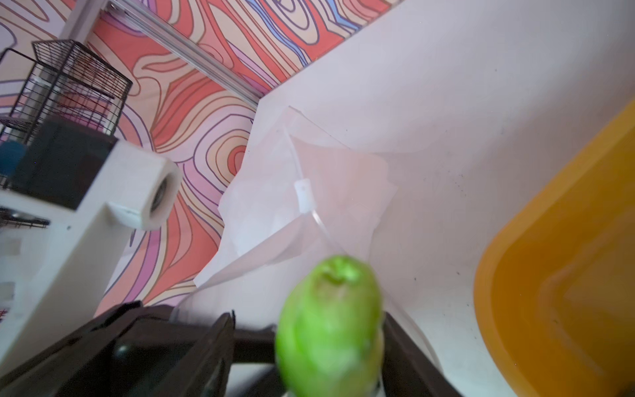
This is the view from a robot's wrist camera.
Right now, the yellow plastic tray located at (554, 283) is 170 mm from the gripper tips.
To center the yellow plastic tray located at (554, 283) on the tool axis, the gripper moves 162 mm right and 24 mm down.
